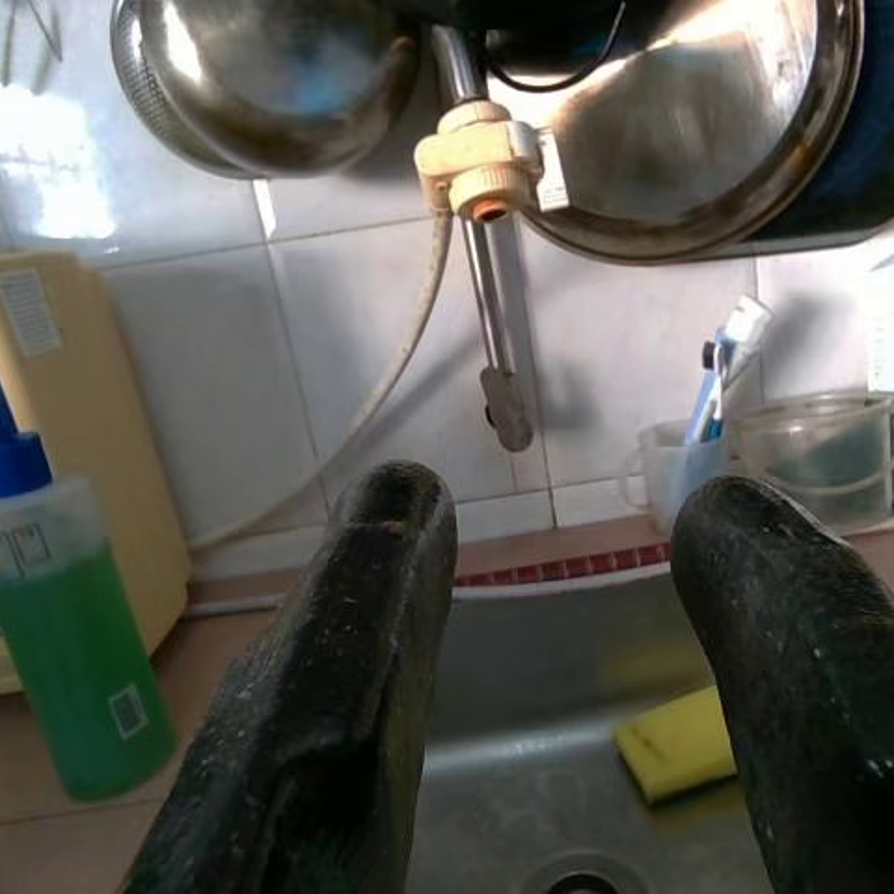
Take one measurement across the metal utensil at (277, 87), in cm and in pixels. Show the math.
Real size ≈ 15.1 cm
Endpoints: (161, 87), (412, 87)
Apparent size = 412 - 161 = 251 px
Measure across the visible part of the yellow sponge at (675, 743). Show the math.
Real size ≈ 6.7 cm
Endpoints: (662, 705), (690, 786)
Apparent size = √((690 - 662)² + (786 - 705)²) = 86 px
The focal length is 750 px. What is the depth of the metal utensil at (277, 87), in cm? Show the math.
Distance = focal length · real size / apparent size = 750 · 15.1 / 251 = 45.1 cm
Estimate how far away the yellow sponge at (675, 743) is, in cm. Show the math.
Distance = focal length · real size / apparent size = 750 · 6.7 / 86 = 58.4 cm
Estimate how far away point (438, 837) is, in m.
0.554
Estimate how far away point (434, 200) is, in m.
0.406
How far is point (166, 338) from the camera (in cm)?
59.3
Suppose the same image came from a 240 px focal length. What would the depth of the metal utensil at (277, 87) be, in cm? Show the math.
Distance = focal length · real size / apparent size = 240 · 15.1 / 251 = 14.4 cm
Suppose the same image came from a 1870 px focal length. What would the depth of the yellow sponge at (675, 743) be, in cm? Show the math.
Distance = focal length · real size / apparent size = 1870 · 6.7 / 86 = 145.7 cm
